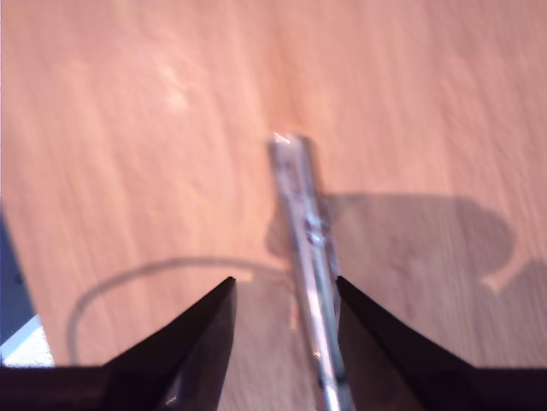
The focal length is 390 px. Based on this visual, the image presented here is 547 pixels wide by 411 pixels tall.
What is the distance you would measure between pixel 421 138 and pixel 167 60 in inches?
3.96

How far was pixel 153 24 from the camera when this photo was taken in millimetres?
143

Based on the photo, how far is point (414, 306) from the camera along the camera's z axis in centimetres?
16.1

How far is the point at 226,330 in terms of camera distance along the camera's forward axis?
11.4 cm

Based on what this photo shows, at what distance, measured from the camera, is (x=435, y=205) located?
15.5 cm

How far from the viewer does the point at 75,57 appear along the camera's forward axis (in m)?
0.144

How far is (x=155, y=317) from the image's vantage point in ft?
0.525

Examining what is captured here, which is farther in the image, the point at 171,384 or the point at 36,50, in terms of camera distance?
the point at 36,50

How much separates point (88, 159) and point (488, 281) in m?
0.166

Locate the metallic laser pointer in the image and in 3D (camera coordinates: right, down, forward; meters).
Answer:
(302,215), at (0.010, 0.004, 0.153)

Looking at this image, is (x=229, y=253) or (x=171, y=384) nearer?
(x=171, y=384)

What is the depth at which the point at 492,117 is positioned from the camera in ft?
0.491

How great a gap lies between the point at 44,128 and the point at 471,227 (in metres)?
0.170

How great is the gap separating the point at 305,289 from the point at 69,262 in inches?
3.74

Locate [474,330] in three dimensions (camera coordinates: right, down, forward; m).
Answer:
(0.082, 0.052, 0.163)

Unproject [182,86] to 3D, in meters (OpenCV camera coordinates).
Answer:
(-0.036, -0.044, 0.146)

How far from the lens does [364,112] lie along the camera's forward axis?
149 mm

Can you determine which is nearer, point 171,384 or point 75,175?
point 171,384
